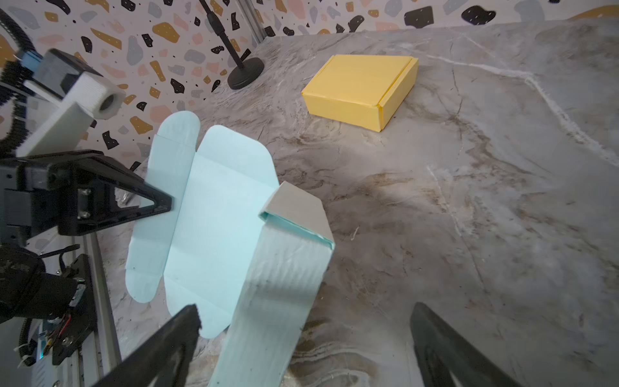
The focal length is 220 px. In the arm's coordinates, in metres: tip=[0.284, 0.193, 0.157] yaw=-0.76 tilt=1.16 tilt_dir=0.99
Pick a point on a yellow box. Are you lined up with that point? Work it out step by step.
Yellow box: at (360, 90)
Going straight down, the gripper lands at: (360, 344)
Gap right in the picture ~ 0.056 m
Gap up in the picture ~ 0.288 m
Picture right, in the arm's axes = (cos(yaw), sin(yaw)) = (cos(-0.76), sin(-0.76)) = (0.725, -0.689)
Picture up, in the arm's axes = (-sin(yaw), cos(yaw)) = (0.689, 0.725)
Move = gap right * picture right + gap up * picture up = 0.056 * (0.725, -0.689) + 0.288 * (0.689, 0.725) = (0.239, 0.170) m
Target = tip + move = (0.284, 0.193) + (0.239, 0.170) = (0.523, 0.363) m
Distance to move = sqrt(0.239**2 + 0.170**2) = 0.293 m
Lined up (within 0.02 m)? 0.293 >= 0.02, so no
